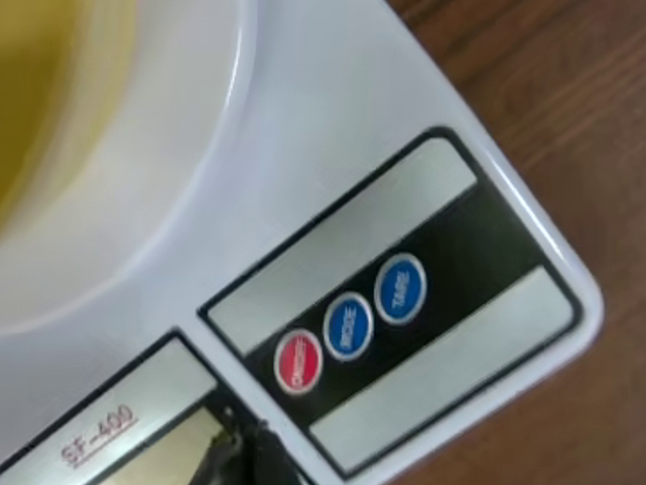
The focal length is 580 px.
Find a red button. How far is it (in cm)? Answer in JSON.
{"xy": [299, 346], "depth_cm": 13.4}
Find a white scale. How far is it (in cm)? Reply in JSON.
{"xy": [299, 269], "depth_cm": 13.0}
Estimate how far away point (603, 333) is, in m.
0.142
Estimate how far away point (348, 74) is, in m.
0.121
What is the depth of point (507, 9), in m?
0.136
